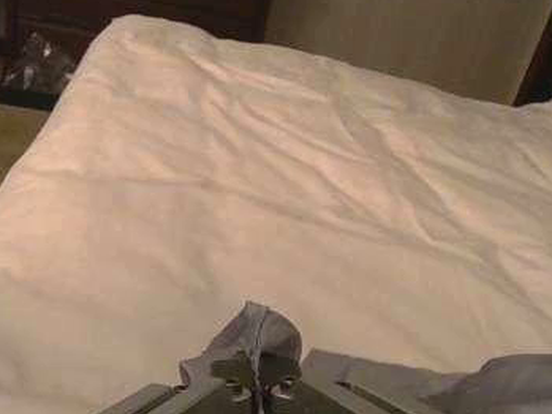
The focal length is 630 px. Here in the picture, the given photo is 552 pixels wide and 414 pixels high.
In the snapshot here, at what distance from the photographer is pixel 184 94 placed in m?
0.976

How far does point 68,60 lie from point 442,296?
103.61 inches

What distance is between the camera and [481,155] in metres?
1.072

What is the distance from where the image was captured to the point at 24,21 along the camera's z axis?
2.752m

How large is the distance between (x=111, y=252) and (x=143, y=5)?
2.539 metres

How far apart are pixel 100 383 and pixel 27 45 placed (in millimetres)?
2745

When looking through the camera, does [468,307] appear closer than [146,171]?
Yes

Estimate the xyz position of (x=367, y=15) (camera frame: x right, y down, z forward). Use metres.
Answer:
(0.491, -1.046, 3.482)

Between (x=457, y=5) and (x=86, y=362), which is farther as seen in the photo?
(x=457, y=5)

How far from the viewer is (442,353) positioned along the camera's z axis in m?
0.485

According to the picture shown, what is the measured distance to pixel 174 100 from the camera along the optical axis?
3.101ft

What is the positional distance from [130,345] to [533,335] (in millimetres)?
346

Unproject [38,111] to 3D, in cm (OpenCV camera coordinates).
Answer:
(-101.2, -41.0, 258.3)

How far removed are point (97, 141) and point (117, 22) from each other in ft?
2.361

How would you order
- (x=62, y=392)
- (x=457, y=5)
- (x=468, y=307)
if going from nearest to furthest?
1. (x=62, y=392)
2. (x=468, y=307)
3. (x=457, y=5)

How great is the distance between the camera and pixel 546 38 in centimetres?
356.3

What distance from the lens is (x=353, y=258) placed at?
1.854ft

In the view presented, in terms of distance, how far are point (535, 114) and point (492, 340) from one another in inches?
50.41

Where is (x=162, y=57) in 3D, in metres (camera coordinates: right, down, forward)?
(-0.211, -0.275, 1.138)

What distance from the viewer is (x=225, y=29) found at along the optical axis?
288.0 centimetres

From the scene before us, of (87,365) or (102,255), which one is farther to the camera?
(102,255)

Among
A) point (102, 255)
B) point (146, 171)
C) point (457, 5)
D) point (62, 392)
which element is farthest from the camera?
point (457, 5)

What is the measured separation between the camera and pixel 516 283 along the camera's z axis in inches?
25.18
